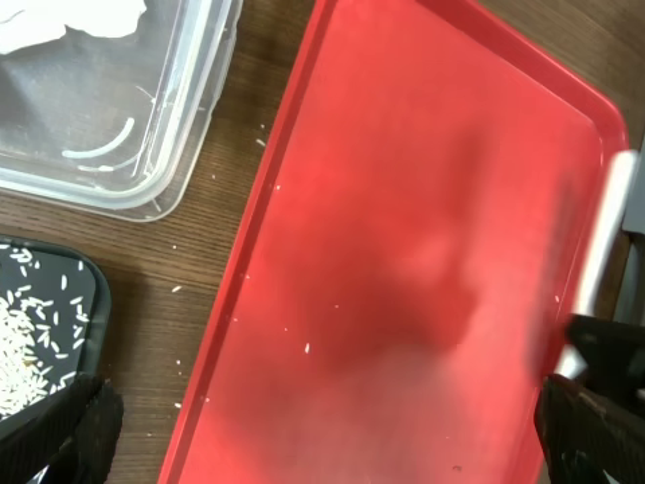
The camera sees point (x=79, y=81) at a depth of 22 centimetres.
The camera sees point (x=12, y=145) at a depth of 21 centimetres.
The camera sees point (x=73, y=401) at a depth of 8 centimetres.
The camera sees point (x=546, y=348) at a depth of 36 centimetres.
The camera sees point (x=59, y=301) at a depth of 22 centimetres.
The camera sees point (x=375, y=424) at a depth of 31 centimetres.
